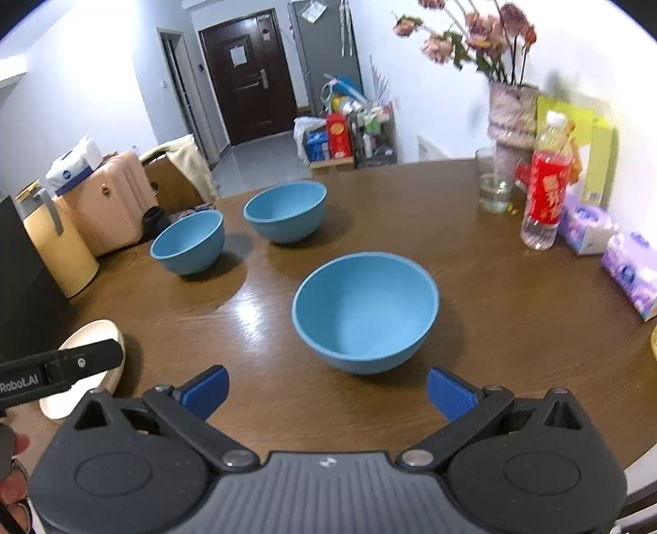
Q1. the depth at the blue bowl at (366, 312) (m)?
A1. I'd estimate 0.375 m.

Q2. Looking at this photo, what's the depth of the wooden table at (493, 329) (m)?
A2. I'd estimate 0.338 m.

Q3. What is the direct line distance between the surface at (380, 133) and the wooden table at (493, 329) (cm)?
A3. 201.7 cm

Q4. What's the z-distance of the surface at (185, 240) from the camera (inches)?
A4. Approximately 22.3 in.

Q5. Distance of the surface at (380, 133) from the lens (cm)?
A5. I'd say 194.6 cm.

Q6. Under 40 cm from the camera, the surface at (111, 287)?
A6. no

